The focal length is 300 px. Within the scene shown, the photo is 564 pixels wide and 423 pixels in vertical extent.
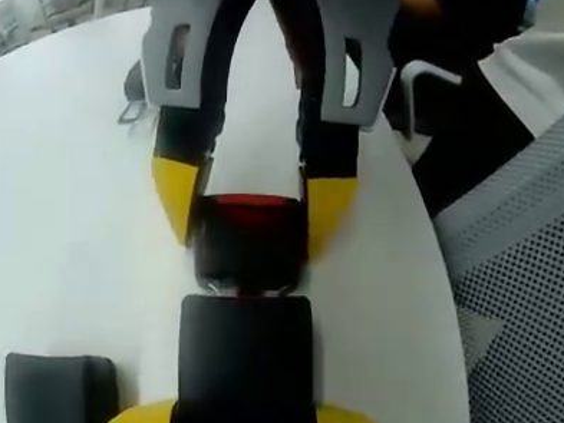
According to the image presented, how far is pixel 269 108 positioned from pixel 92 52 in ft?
0.853

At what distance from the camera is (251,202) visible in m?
0.136

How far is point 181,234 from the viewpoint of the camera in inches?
5.46

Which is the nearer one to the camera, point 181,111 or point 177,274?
point 181,111

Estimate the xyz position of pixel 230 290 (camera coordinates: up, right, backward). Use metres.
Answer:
(-0.034, -0.022, -0.127)

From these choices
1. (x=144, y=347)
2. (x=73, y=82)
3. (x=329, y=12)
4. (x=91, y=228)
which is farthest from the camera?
(x=73, y=82)

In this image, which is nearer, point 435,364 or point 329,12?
point 329,12

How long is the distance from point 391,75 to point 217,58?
0.220 ft

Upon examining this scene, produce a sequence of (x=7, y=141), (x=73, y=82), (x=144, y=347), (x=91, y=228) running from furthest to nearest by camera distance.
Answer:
(x=73, y=82) → (x=7, y=141) → (x=91, y=228) → (x=144, y=347)

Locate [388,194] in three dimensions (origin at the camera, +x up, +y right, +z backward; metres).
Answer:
(0.013, 0.070, -0.192)

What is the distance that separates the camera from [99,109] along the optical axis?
21.4 centimetres

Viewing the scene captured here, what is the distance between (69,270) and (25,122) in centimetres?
19.0

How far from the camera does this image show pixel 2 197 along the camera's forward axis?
0.501 feet

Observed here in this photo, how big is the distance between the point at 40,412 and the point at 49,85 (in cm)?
32.7

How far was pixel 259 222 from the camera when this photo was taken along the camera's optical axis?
0.437 feet

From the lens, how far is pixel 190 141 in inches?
4.62

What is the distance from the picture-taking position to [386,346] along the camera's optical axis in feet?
0.439

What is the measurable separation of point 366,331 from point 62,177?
0.694 ft

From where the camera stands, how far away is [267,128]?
21.4 centimetres

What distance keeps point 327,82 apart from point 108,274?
0.136m

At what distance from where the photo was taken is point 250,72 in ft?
0.861

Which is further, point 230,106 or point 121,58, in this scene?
point 121,58

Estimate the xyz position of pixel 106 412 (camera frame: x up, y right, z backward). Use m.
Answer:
(-0.079, -0.069, -0.087)
